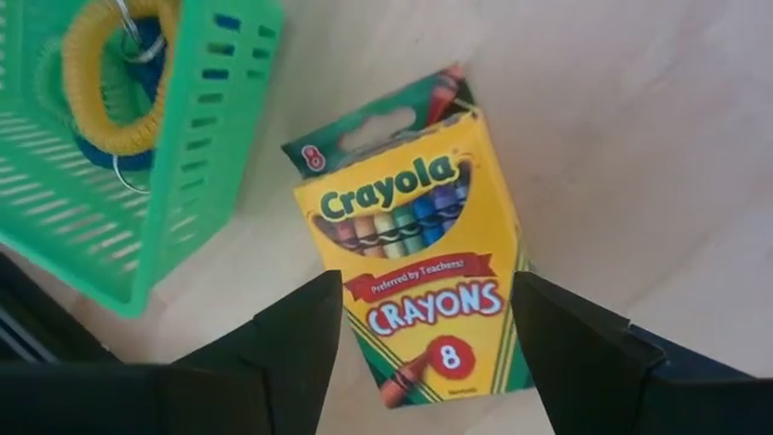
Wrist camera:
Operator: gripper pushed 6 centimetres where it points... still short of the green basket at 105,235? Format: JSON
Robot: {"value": false}
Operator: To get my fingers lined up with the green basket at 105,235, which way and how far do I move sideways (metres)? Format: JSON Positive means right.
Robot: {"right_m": -0.113}
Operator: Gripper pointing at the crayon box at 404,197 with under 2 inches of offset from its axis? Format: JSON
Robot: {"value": true}
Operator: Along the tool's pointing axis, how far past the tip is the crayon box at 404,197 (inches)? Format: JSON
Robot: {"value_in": 1.2}
